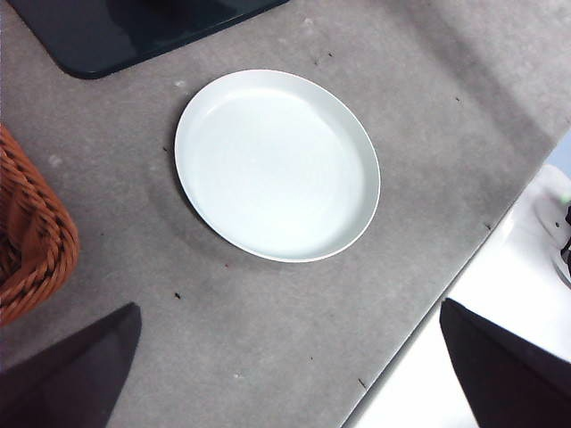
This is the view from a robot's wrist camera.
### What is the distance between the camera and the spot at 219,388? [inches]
It's about 11.3 inches away.

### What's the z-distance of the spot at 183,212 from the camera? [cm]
Looks like 32.5 centimetres.

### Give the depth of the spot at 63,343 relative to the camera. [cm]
About 9.6 centimetres from the camera.

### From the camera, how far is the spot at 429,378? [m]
Roughly 0.345 metres from the viewpoint.

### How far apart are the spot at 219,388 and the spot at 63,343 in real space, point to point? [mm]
Looks like 213 millimetres.

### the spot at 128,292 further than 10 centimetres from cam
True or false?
True

